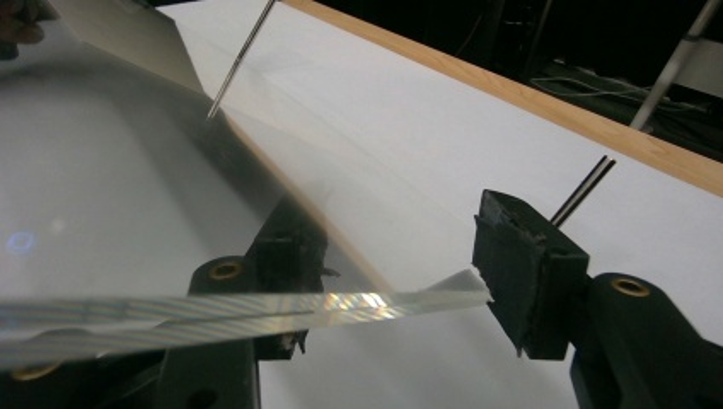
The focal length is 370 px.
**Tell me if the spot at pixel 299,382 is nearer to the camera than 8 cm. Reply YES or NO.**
NO.

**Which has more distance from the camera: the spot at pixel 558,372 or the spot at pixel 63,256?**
spot at pixel 63,256

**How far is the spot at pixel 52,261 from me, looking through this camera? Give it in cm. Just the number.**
18.9

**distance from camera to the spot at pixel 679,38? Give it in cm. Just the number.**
156.3

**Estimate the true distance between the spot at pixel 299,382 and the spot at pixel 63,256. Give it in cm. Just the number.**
14.4

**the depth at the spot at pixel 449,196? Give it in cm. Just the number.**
23.4

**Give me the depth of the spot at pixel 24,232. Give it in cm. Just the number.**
20.2

